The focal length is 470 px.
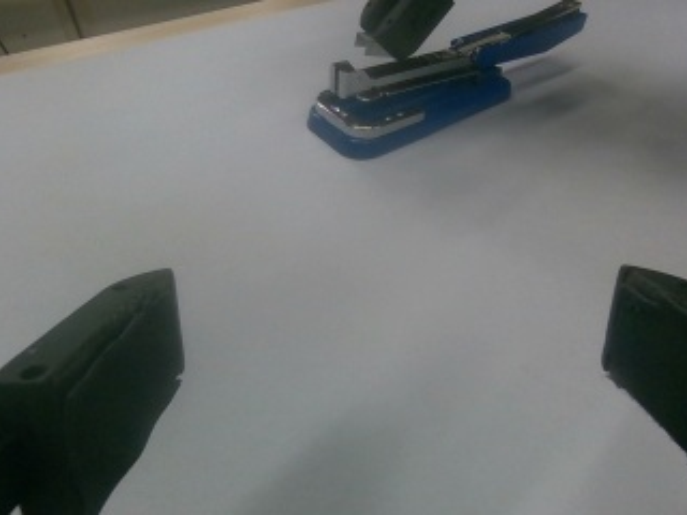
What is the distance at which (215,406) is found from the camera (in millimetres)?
154

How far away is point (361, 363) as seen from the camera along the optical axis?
0.545 ft

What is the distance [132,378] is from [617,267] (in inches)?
7.86

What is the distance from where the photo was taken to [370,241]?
0.690 feet

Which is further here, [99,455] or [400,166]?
[400,166]

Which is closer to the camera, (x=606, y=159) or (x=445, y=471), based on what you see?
(x=445, y=471)

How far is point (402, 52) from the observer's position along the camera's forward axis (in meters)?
0.24

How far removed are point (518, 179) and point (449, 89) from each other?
0.252 feet

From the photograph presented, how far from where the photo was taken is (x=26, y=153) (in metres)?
0.25

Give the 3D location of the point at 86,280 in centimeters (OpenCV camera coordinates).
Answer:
(-10.6, 0.9, 19.1)

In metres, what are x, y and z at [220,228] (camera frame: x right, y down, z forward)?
(-0.057, -0.013, 0.215)

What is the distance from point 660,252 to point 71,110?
1.095 feet

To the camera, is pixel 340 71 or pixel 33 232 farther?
pixel 340 71

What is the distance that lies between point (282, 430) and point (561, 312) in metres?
0.12

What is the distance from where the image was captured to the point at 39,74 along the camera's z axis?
321 millimetres

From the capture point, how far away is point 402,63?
26.8cm

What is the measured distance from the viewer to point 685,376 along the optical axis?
72 mm

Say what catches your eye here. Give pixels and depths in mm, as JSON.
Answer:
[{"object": "stapler", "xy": [415, 97], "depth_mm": 269}]
